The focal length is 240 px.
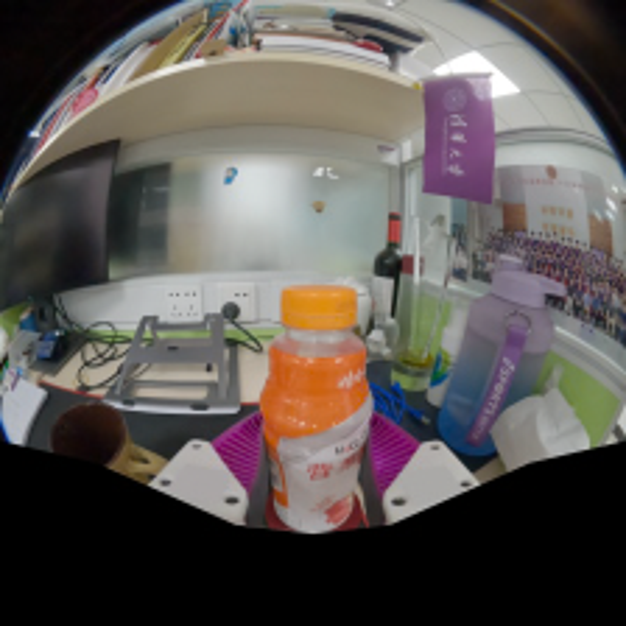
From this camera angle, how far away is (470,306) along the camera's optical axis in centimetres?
21.9

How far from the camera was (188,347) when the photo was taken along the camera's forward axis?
356mm

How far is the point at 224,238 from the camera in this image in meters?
0.471

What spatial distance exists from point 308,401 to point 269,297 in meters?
0.411

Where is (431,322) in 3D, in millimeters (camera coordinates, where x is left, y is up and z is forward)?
(-191, -18, 367)

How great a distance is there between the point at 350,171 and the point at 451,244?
30.7 cm

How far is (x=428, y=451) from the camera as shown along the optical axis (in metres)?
0.084

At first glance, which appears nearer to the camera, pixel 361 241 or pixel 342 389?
pixel 342 389

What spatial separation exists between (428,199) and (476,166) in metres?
0.245

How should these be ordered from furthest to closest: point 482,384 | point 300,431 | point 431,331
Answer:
point 431,331 → point 482,384 → point 300,431

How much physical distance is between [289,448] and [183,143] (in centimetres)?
56.4

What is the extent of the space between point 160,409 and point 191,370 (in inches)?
4.57

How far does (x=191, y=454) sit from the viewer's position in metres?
0.080

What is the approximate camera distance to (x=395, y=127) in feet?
1.192

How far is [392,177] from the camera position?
49.5cm

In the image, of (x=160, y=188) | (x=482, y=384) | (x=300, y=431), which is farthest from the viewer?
(x=160, y=188)

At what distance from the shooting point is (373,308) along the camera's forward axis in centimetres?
49.2

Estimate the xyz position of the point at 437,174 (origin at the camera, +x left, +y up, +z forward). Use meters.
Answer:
(-0.161, 0.179, 0.252)

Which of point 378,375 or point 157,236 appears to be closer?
point 378,375

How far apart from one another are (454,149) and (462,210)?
0.136 m

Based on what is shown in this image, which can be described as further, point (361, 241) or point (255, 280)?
point (361, 241)

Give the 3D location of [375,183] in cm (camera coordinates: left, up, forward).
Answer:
(-14.2, 29.7, 49.7)

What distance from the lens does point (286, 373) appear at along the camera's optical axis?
0.096 meters
